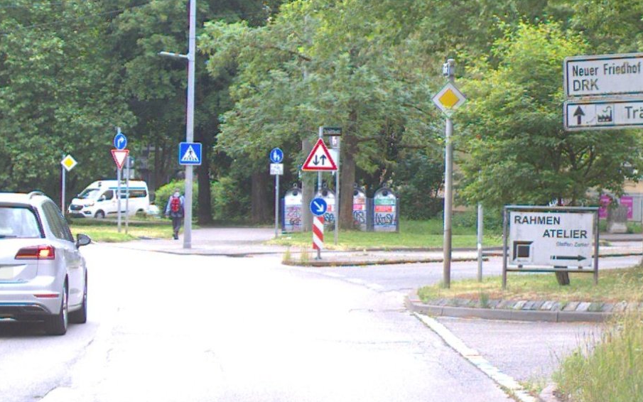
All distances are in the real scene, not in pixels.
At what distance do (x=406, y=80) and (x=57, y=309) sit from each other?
48262 mm

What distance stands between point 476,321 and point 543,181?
216 inches

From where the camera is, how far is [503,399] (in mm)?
19129

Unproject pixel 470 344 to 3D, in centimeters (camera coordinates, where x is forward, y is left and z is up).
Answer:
(2606, -160, -153)

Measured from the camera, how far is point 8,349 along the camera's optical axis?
83.3 feet

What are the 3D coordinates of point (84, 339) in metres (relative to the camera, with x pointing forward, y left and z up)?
(26.52, 2.59, -1.50)

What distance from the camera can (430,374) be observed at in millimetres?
21769

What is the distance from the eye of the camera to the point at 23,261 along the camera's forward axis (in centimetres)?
2600

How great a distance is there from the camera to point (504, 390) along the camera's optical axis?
20.0 meters

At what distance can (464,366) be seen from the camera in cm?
2309

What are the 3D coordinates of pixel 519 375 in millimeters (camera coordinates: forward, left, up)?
(21040, -1709, -1499)

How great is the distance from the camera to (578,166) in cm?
3597

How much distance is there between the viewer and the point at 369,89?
7192cm

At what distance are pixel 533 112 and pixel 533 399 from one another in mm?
17578

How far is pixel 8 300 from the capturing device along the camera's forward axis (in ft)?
85.1
